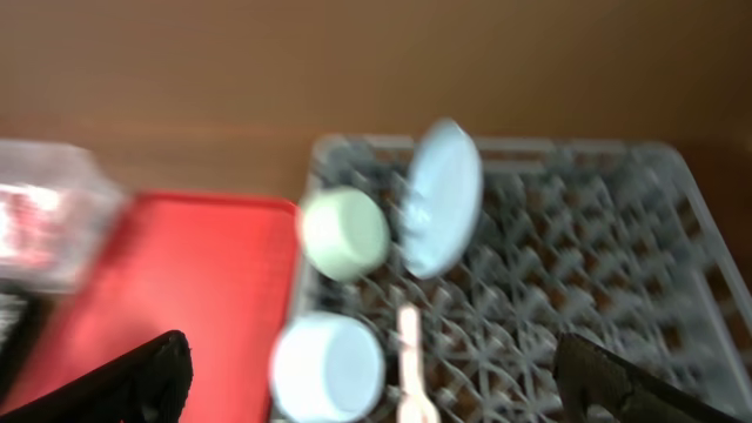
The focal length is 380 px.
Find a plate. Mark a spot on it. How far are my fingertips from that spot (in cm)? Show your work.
Where the fingertips would meet: at (371, 350), depth: about 9.5 cm
Plate: at (441, 193), depth: about 46.2 cm
Forward = object depth - fingertip depth = 46.2 - 9.5 = 36.7 cm
Right of the fingertips: about 8.4 cm
Down from the fingertips: about -5.6 cm
Distance = sqrt(forward^2 + right^2 + down^2) = sqrt(36.7^2 + 8.4^2 + (-5.6)^2) = 38.1 cm
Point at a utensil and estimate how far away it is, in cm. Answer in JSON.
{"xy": [410, 360], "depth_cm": 42.4}
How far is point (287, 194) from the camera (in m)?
0.608
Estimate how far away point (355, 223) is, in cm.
44.7
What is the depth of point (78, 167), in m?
0.524
